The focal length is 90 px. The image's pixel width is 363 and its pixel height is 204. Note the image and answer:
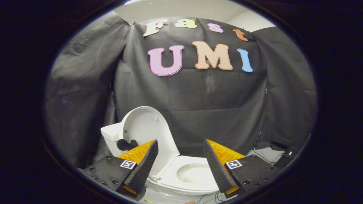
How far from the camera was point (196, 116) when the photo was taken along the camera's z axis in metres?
0.739

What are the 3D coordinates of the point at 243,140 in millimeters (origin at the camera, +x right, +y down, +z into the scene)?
(621, 419, 753)

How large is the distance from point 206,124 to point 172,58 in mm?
691

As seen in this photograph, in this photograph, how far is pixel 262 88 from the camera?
74.2 cm

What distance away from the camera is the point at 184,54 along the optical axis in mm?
656

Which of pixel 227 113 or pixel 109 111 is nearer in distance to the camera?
pixel 109 111

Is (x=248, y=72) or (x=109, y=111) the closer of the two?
(x=109, y=111)

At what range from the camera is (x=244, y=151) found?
2.527 ft

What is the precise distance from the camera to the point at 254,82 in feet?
2.368

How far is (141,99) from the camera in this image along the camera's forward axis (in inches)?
28.33

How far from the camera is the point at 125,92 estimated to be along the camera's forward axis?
27.55 inches

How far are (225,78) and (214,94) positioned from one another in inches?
7.09

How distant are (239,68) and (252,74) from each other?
0.653 ft

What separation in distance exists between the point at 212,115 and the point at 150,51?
86.2 centimetres

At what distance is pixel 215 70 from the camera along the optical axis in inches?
26.98

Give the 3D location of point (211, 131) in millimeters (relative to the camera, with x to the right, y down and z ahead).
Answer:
(239, 247, 749)
